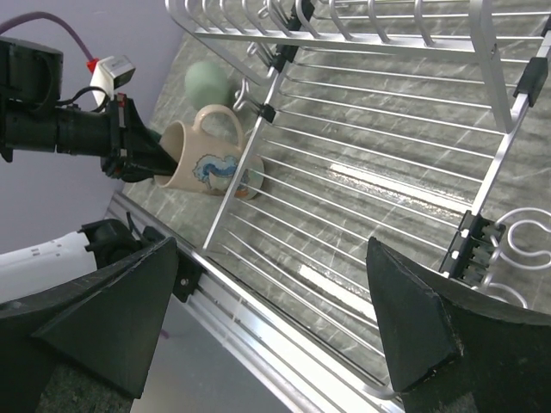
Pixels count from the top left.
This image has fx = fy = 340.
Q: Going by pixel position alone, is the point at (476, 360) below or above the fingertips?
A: Below
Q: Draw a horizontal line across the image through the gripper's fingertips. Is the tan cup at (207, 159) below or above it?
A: Above
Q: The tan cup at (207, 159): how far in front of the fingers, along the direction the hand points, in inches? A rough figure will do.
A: 10 inches
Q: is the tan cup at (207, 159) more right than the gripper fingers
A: No
